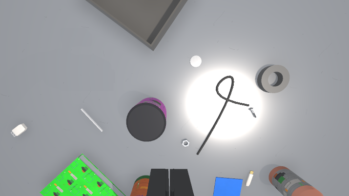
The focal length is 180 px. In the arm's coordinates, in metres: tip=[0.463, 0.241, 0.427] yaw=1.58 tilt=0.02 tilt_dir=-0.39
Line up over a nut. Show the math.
Nut: pixel (186, 144)
Spot straight below the gripper: (167, 106)
Gap right in the picture ≈ 0.046 m
Gap up in the picture ≈ -0.092 m
Picture right, in the arm's axes = (cos(yaw), sin(yaw)) = (cos(1.58), sin(1.58)) = (-0.009, 1.000)
Picture up, in the arm's axes = (-sin(yaw), cos(yaw)) = (-1.000, -0.009)
Move = gap right * picture right + gap up * picture up = 0.046 * (-0.009, 1.000) + (-0.092) * (-1.000, -0.009) = (0.092, 0.047) m
New position = tip + move = (0.463, 0.241) + (0.092, 0.047) = (0.555, 0.288) m
Length of the move = sqrt(0.092^2 + 0.047^2) = 0.103 m
Lined up to begin with (within 0.02 m)? 0.103 >= 0.02, so no
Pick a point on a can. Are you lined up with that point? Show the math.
Can: pixel (146, 119)
Spot straight below the gripper: (167, 106)
Gap right in the picture ≈ -0.038 m
Gap up in the picture ≈ -0.008 m
Picture right, in the arm's axes = (cos(yaw), sin(yaw)) = (cos(1.58), sin(1.58)) = (-0.009, 1.000)
Picture up, in the arm's axes = (-sin(yaw), cos(yaw)) = (-1.000, -0.009)
Move = gap right * picture right + gap up * picture up = -0.038 * (-0.009, 1.000) + (-0.008) * (-1.000, -0.009) = (0.008, -0.038) m
New position = tip + move = (0.463, 0.241) + (0.008, -0.038) = (0.471, 0.203) m
Length of the move = sqrt(0.008^2 + (-0.038)^2) = 0.039 m
Lined up (within 0.02 m)? 0.039 >= 0.02, so no
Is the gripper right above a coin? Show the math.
Coin: pixel (195, 61)
Spot straight below the gripper: (167, 106)
Gap right in the picture ≈ 0.063 m
Gap up in the picture ≈ 0.104 m
Picture right, in the arm's axes = (cos(yaw), sin(yaw)) = (cos(1.58), sin(1.58)) = (-0.009, 1.000)
Picture up, in the arm's axes = (-sin(yaw), cos(yaw)) = (-1.000, -0.009)
Move = gap right * picture right + gap up * picture up = 0.063 * (-0.009, 1.000) + 0.104 * (-1.000, -0.009) = (-0.105, 0.062) m
New position = tip + move = (0.463, 0.241) + (-0.105, 0.062) = (0.358, 0.303) m
Length of the move = sqrt((-0.105)^2 + 0.062^2) = 0.122 m
Lined up (within 0.02 m)? 0.122 >= 0.02, so no
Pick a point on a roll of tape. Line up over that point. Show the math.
Roll of tape: pixel (280, 81)
Spot straight below the gripper: (167, 106)
Gap right in the picture ≈ 0.251 m
Gap up in the picture ≈ 0.060 m
Picture right, in the arm's axes = (cos(yaw), sin(yaw)) = (cos(1.58), sin(1.58)) = (-0.009, 1.000)
Picture up, in the arm's axes = (-sin(yaw), cos(yaw)) = (-1.000, -0.009)
Move = gap right * picture right + gap up * picture up = 0.251 * (-0.009, 1.000) + 0.060 * (-1.000, -0.009) = (-0.062, 0.250) m
New position = tip + move = (0.463, 0.241) + (-0.062, 0.250) = (0.401, 0.491) m
Length of the move = sqrt((-0.062)^2 + 0.250^2) = 0.258 m
Lined up to begin with (within 0.02 m)? 0.258 >= 0.02, so no
